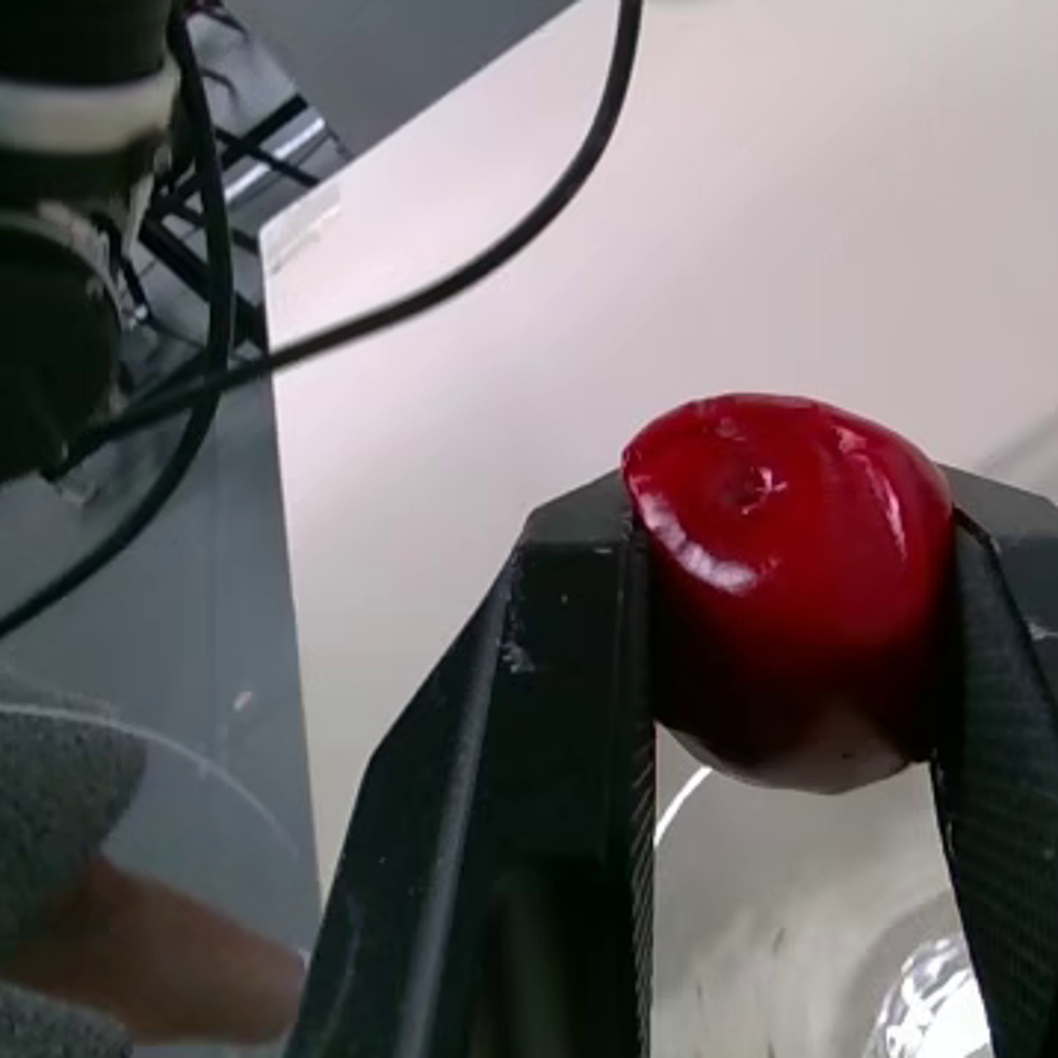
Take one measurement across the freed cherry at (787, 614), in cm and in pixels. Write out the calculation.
Actual span ≈ 2.8 cm
Endpoints: (787, 397), (787, 787)
Span in pixels = 787 − 397 = 390 px
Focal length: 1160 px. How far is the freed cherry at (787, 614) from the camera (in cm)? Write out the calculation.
Distance from the camera = focal length × actual span ÷ span in pixels = 1160 × 2.8 ÷ 390 = 8.3 cm
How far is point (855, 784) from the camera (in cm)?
8.4
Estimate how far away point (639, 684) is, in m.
0.066
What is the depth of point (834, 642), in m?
0.076
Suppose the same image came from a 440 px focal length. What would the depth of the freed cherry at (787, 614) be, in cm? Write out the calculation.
Distance from the camera = focal length × actual span ÷ span in pixels = 440 × 2.8 ÷ 390 = 3.2 cm
